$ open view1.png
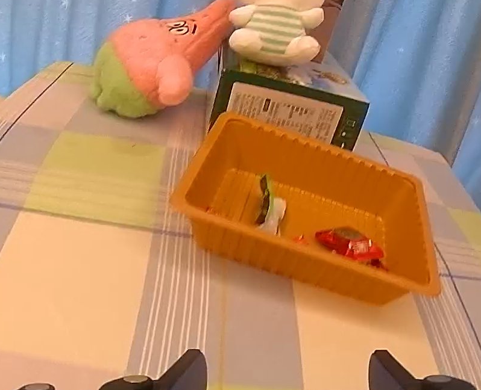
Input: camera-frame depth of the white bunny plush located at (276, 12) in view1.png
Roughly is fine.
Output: 56 cm
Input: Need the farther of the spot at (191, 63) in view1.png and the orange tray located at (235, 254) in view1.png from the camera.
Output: The spot at (191, 63) in view1.png
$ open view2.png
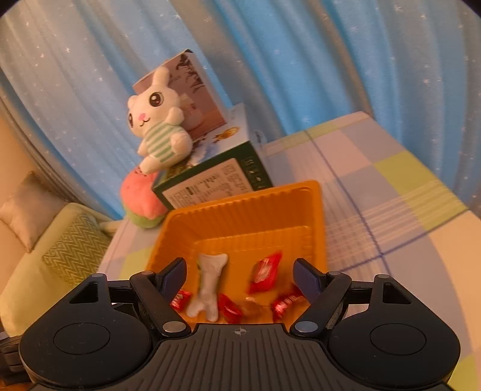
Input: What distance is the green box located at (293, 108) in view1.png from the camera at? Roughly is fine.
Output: 59 cm
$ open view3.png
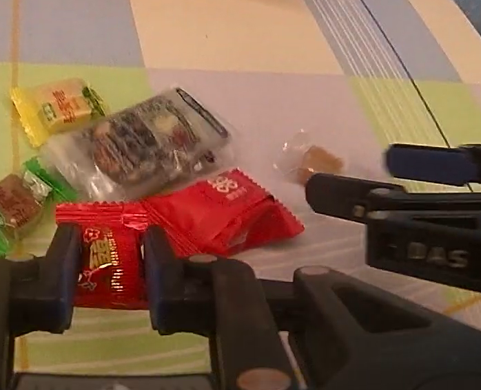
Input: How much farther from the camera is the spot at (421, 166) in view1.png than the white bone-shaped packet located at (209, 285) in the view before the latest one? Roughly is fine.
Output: 48 cm
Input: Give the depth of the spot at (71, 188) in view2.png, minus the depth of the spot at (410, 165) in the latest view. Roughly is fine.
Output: 89 cm
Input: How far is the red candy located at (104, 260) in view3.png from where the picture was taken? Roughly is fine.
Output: 14 cm
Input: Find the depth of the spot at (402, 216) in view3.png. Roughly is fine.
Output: 18 cm
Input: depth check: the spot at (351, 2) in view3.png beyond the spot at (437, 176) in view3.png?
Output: Yes
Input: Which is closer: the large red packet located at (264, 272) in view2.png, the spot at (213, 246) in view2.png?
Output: The large red packet located at (264, 272) in view2.png
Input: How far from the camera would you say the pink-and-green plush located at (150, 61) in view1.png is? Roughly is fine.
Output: 61 cm
